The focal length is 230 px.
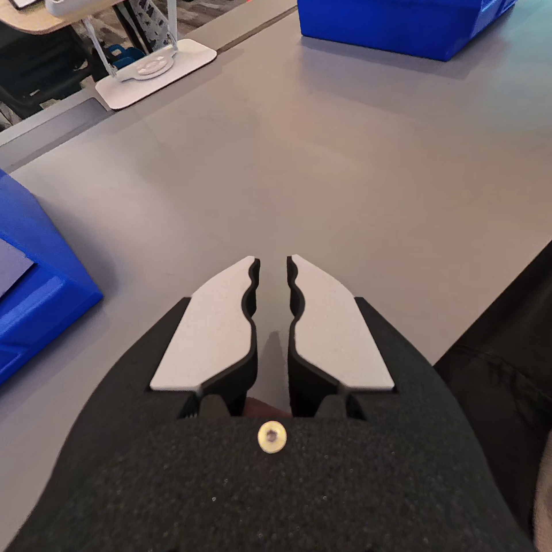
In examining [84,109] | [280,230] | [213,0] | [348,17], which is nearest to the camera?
[280,230]

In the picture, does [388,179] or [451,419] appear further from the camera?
[388,179]

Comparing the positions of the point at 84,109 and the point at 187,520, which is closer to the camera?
the point at 187,520

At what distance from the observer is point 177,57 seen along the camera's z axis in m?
0.466

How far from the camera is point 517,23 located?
12.57 inches

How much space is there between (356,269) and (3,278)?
0.356 metres

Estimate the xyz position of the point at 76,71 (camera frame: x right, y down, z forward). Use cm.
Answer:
(-112.3, -115.0, 130.4)

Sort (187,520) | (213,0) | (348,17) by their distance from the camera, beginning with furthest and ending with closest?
(213,0) > (348,17) > (187,520)

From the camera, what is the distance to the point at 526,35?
0.992 ft

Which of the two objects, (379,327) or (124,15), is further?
(124,15)

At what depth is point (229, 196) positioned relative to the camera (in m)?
0.264

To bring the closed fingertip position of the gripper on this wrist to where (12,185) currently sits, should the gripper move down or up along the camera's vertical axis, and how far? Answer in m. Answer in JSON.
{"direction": "up", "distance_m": 0.098}

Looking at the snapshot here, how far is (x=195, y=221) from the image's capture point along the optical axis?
25.5 cm

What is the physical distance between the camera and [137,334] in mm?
203

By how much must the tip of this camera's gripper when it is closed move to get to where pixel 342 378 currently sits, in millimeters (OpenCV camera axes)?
(20, 38, -79)

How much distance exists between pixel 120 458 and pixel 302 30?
0.607 m

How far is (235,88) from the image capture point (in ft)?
1.227

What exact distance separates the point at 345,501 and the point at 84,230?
1.156 feet

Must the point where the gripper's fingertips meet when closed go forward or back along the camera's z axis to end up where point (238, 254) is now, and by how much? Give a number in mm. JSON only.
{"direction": "forward", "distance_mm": 82}

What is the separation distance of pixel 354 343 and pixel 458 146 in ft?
0.911

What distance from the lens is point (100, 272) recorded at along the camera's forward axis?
0.801 feet

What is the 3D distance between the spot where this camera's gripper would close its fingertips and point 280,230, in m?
0.093

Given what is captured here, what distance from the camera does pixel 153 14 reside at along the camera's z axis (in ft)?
5.316

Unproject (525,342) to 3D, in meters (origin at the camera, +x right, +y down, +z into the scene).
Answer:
(0.232, 0.062, 0.215)

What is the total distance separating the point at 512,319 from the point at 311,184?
0.782 ft

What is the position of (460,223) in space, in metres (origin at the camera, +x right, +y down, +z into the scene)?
(0.158, -0.045, 0.199)

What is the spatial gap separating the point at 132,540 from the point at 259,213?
23.4 cm
